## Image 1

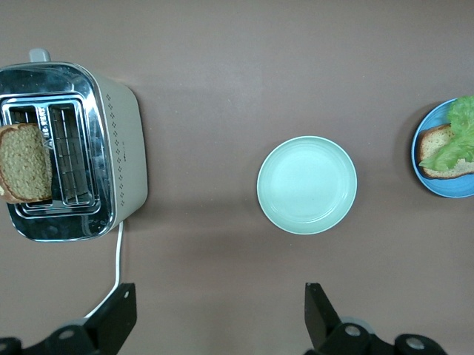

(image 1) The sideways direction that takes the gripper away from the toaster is right.
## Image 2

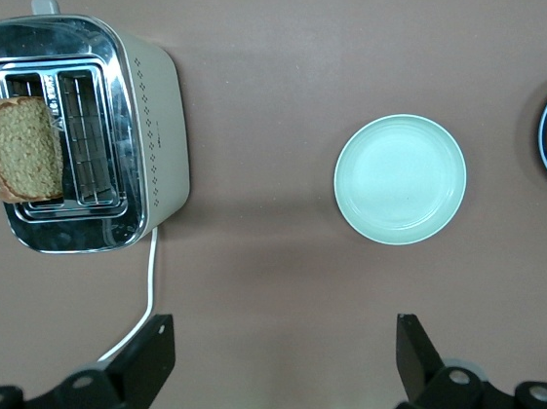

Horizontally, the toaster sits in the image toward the left.
